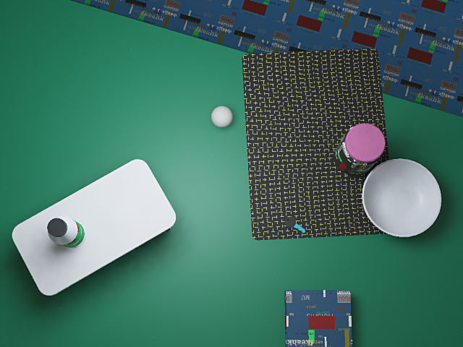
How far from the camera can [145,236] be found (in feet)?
3.910

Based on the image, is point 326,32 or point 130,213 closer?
point 130,213

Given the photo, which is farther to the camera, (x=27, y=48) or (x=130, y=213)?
(x=27, y=48)

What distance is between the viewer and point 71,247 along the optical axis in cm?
117.1

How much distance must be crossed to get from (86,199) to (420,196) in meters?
0.636

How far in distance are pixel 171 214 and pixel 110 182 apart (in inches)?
4.98

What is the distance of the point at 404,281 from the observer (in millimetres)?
1275

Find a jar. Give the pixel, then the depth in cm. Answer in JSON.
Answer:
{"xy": [359, 150], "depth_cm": 119.1}

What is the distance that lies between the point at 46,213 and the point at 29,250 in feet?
0.234

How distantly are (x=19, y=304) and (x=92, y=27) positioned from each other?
1.875ft

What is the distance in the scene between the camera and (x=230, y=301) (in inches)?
49.79

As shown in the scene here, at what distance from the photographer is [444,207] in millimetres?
1304

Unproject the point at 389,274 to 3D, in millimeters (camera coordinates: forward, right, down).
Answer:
(1277, 302, 193)

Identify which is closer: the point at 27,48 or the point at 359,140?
the point at 359,140

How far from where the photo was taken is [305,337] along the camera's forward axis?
1222 millimetres

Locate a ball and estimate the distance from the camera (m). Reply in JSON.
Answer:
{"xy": [221, 116], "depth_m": 1.293}

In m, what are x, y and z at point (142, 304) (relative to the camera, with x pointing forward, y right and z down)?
(1.262, -0.167, 0.248)

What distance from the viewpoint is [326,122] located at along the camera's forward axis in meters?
1.335

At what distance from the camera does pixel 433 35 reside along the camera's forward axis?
2119mm
